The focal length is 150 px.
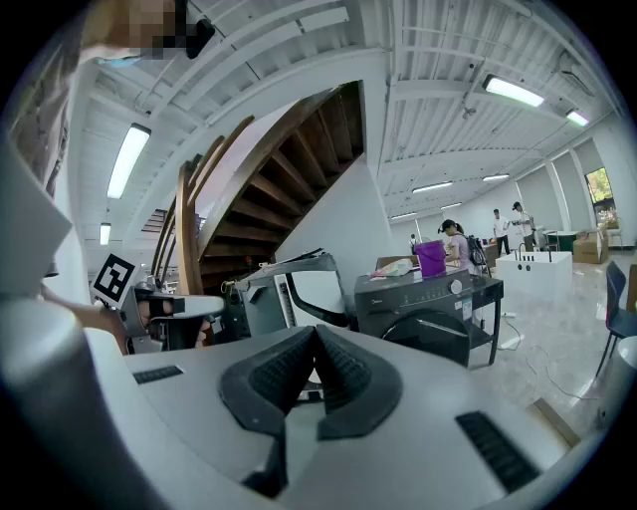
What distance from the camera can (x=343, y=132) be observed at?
144.3cm

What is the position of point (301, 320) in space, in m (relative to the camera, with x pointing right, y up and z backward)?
(-0.116, -0.403, -0.871)

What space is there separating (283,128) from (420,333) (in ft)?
5.184

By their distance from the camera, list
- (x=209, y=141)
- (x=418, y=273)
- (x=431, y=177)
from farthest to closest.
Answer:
1. (x=431, y=177)
2. (x=209, y=141)
3. (x=418, y=273)

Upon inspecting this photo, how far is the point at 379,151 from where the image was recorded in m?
1.847

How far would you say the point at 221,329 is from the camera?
1.590 meters

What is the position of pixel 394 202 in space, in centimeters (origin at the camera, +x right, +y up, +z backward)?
(194.6, 134.3, -360.1)

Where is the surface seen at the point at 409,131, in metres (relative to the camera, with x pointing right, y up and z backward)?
(1.314, 1.796, -1.665)

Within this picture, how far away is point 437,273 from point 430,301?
0.557ft

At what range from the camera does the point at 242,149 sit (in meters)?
1.097

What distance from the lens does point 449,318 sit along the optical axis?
21.35 inches

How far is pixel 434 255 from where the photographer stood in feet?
2.179

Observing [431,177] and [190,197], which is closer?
[190,197]

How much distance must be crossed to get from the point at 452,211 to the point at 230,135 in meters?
5.638

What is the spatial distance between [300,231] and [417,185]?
339.0 cm

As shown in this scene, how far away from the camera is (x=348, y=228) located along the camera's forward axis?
2.087 meters

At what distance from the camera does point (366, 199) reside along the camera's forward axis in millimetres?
2044

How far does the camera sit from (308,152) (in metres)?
1.333

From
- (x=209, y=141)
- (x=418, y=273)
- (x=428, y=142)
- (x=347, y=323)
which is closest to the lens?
(x=418, y=273)

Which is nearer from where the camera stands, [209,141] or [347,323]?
[347,323]

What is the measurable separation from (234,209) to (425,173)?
12.721 feet

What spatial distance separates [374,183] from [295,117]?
4.847ft

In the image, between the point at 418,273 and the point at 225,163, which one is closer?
the point at 418,273
